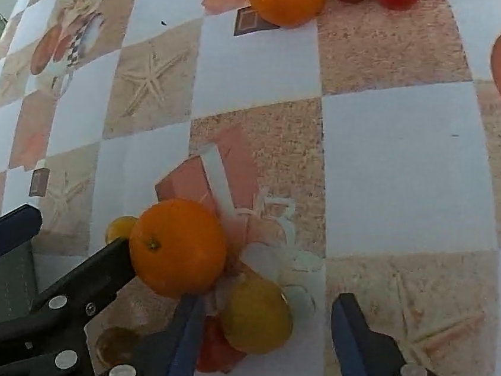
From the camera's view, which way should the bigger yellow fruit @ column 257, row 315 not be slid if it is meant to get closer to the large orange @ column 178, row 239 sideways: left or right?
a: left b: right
b
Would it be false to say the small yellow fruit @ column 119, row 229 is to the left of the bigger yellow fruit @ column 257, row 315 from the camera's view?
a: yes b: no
b
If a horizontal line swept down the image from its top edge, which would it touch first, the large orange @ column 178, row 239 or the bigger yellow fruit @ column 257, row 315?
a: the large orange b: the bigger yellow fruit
a
